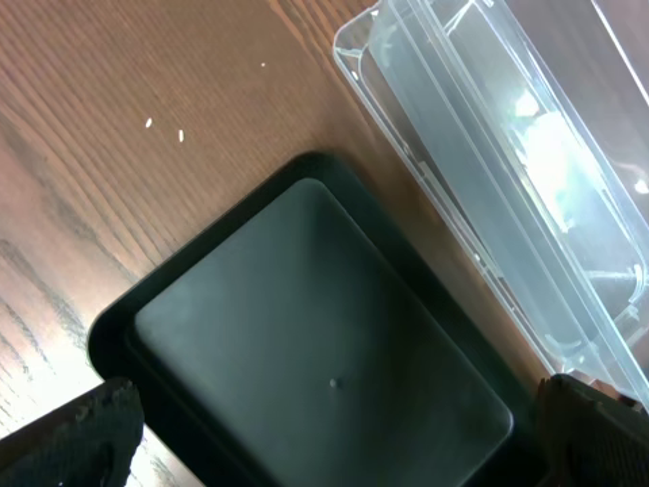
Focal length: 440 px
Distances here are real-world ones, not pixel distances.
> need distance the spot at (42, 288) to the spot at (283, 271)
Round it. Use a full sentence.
The spot at (283, 271) lies at a distance from the spot at (42, 288) of about 15 centimetres.
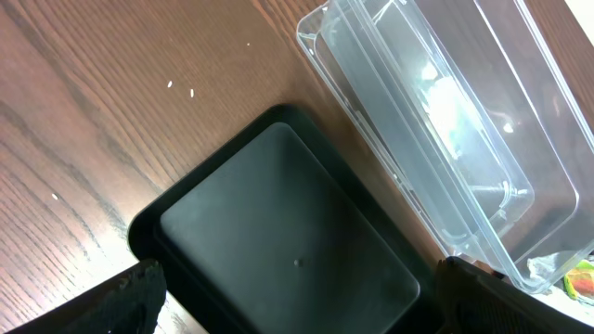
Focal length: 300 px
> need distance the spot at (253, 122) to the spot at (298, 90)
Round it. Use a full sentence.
The spot at (298, 90) lies at a distance from the spot at (253, 122) of about 6 centimetres.
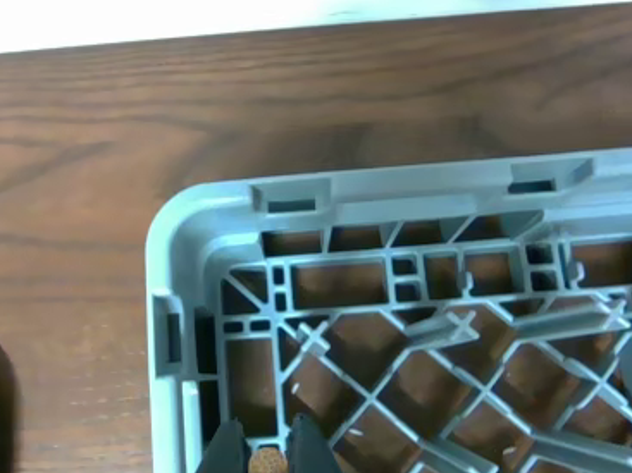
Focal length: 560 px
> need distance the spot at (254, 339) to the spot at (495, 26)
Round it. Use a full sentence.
The spot at (495, 26) lies at a distance from the spot at (254, 339) of about 23 centimetres.
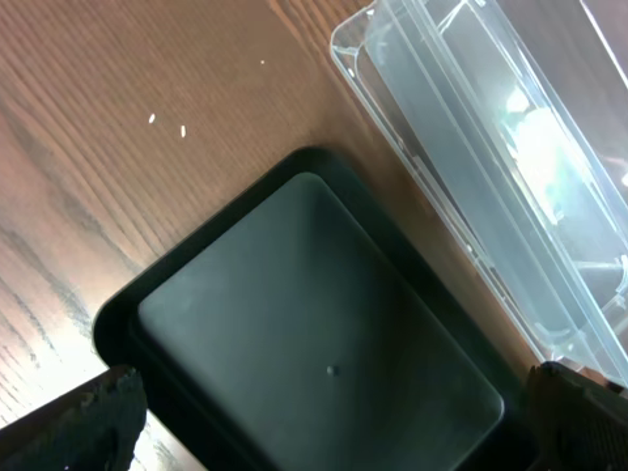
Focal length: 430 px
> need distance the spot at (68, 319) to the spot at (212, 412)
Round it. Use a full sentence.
The spot at (212, 412) lies at a distance from the spot at (68, 319) of about 11 centimetres.
